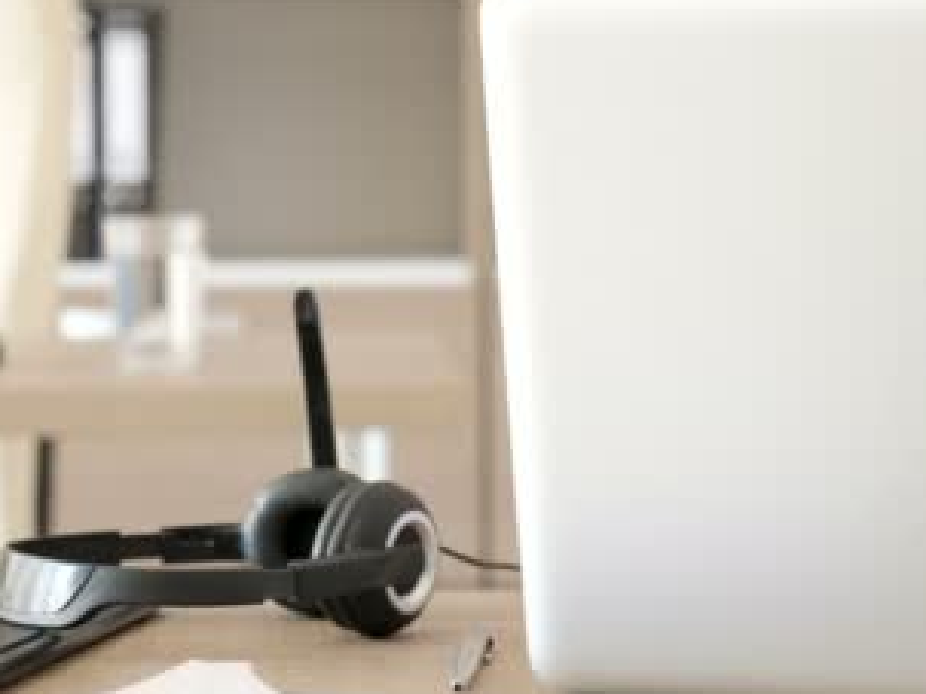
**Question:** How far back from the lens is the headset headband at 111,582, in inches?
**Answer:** roughly 63.1 inches

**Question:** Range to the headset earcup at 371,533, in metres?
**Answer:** roughly 1.651 metres

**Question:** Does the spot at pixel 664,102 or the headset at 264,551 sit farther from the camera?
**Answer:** the headset at 264,551

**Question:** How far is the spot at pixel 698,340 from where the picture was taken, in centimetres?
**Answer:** roughly 144.7 centimetres

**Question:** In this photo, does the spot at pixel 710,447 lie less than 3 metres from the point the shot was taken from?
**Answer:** yes

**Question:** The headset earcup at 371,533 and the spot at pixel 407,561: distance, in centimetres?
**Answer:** roughly 2.0 centimetres

